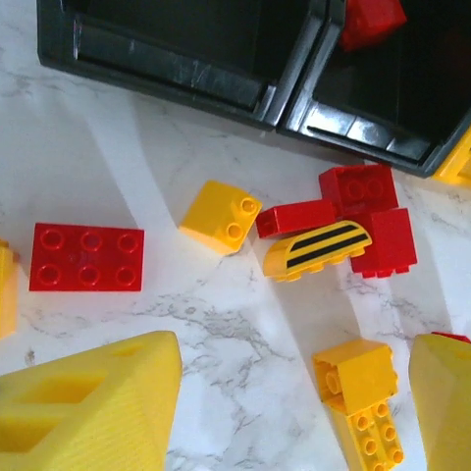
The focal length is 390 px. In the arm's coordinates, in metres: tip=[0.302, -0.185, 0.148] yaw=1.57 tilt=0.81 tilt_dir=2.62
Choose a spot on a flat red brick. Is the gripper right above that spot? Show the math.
Flat red brick: pixel (85, 257)
Spot straight below the gripper: (182, 320)
Error right in the image ≈ -0.051 m
Error up in the image ≈ 0.030 m
Image right, in the arm's axes = (cos(yaw), sin(yaw)) = (cos(1.57), sin(1.57)) = (0.001, 1.000)
Image up, in the arm's axes = (-sin(yaw), cos(yaw)) = (-1.000, 0.001)
Move = error right * image right + error up * image up = -0.051 * (0.001, 1.000) + 0.030 * (-1.000, 0.001) = (-0.030, -0.051) m
Target = tip + move = (0.302, -0.185) + (-0.030, -0.051) = (0.272, -0.236) m
Length of the move = sqrt((-0.030)^2 + (-0.051)^2) = 0.059 m
Lined up (within 0.02 m)? 0.059 >= 0.02, so no
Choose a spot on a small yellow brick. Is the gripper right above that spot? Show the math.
Small yellow brick: pixel (220, 216)
Spot straight below the gripper: (182, 320)
Error right in the image ≈ 0.010 m
Error up in the image ≈ 0.056 m
Image right, in the arm's axes = (cos(yaw), sin(yaw)) = (cos(1.57), sin(1.57)) = (0.001, 1.000)
Image up, in the arm's axes = (-sin(yaw), cos(yaw)) = (-1.000, 0.001)
Move = error right * image right + error up * image up = 0.010 * (0.001, 1.000) + 0.056 * (-1.000, 0.001) = (-0.056, 0.010) m
Target = tip + move = (0.302, -0.185) + (-0.056, 0.010) = (0.246, -0.175) m
Length of the move = sqrt((-0.056)^2 + 0.010^2) = 0.057 m
Lined up (within 0.02 m)? 0.057 >= 0.02, so no
